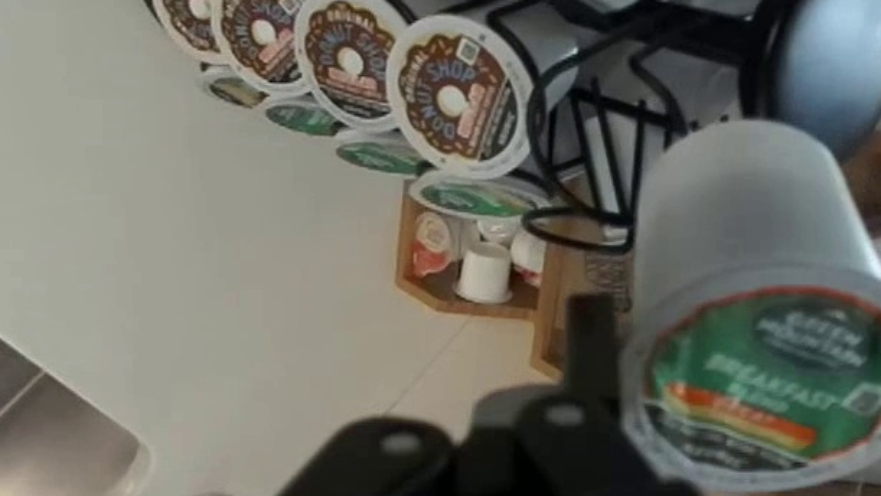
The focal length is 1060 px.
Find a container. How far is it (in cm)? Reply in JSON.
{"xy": [785, 348], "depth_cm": 14.5}
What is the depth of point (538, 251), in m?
0.62
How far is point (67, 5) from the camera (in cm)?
47.1
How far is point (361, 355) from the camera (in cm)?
65.0
